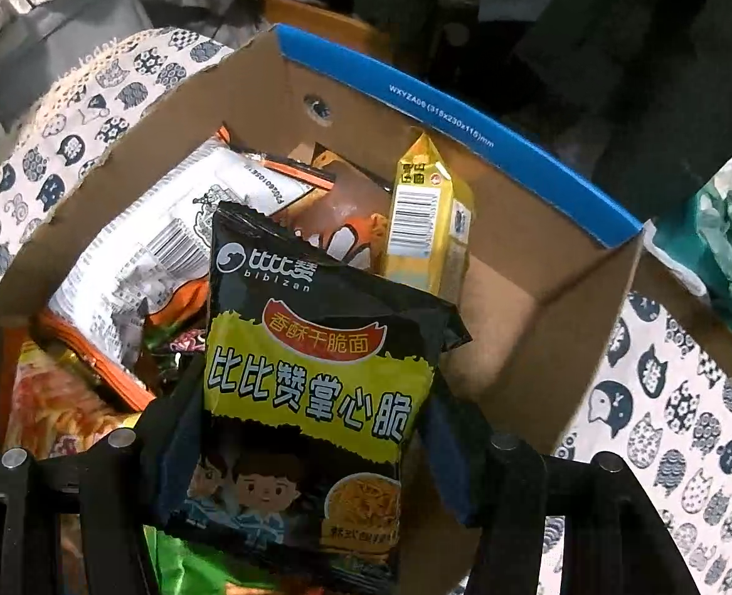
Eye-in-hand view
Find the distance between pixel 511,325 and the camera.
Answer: I'd estimate 24.2 cm.
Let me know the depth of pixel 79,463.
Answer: Estimated at 6.4 cm.
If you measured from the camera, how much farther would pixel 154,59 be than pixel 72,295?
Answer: Pixel 154,59 is farther by 18.7 cm.
